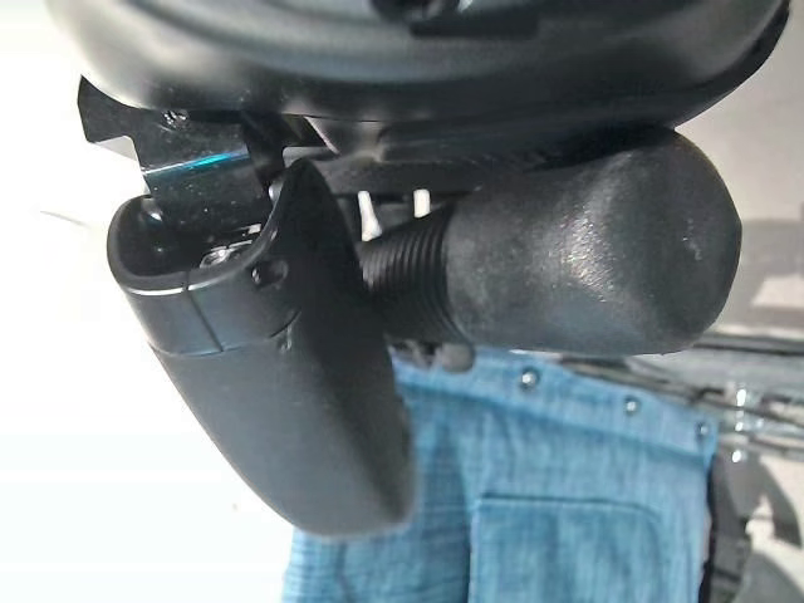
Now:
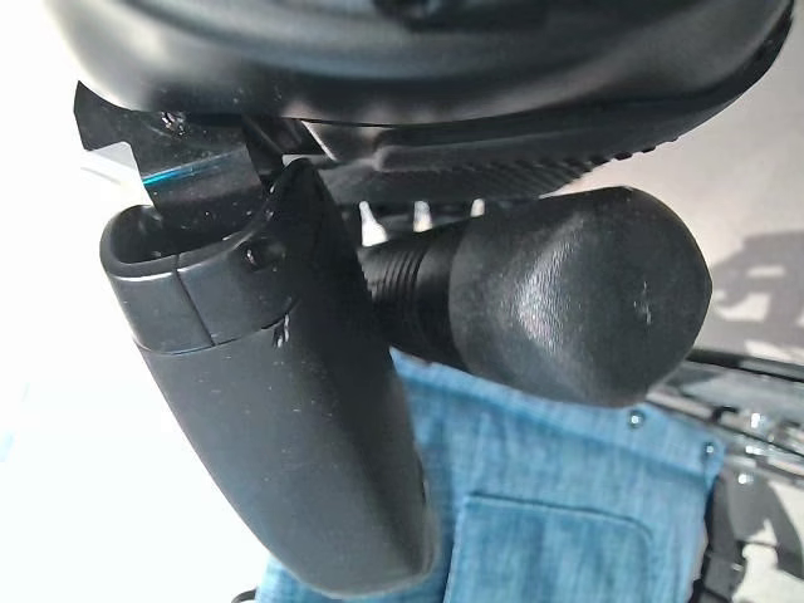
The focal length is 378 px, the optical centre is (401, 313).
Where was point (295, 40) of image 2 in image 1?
moved
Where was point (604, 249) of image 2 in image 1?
[654, 193]
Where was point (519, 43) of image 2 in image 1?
on the gripper
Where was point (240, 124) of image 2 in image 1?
on the gripper
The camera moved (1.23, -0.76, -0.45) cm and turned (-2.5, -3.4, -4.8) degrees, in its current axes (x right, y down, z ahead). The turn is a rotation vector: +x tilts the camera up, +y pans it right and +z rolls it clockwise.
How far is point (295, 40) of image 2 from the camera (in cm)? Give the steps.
Match in image 1: it moved, so can't triangulate
Depth ≈ 4.4 cm
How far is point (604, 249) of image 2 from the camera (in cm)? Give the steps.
Match in image 1: (654, 193)
Lens distortion: small
With the camera's turn undone = (654, 193) rotated by (2.5, 3.4, 4.8) degrees = (702, 193)
Disparity in x = 702 - 604 = 98 px
Pixels from centre = 702 - 401 = 301 px
Depth = (focal length × move right - pixels from centre × move ahead) / disparity = (378 × 1.23 - 301 × (-0.45)) / 98 = (464.94 - (-135.45)) / 98 = 600.39 / 98 = 6.1 cm
